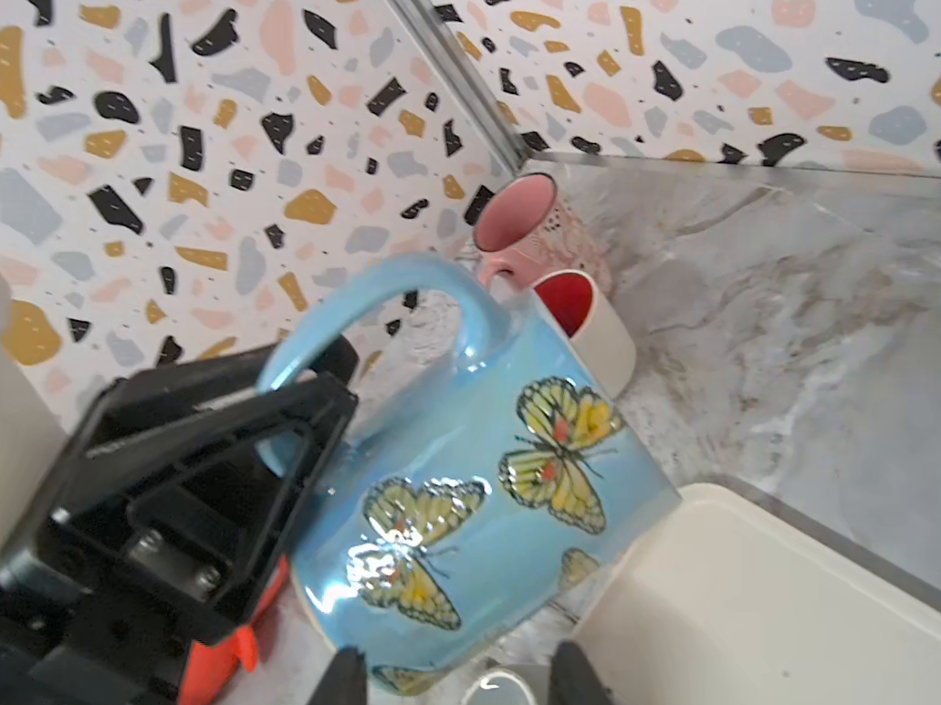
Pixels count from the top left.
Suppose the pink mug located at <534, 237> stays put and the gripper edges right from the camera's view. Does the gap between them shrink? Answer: yes
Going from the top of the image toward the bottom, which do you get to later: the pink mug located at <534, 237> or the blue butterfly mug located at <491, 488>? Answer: the blue butterfly mug
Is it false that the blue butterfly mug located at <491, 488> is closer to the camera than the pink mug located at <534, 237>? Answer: no
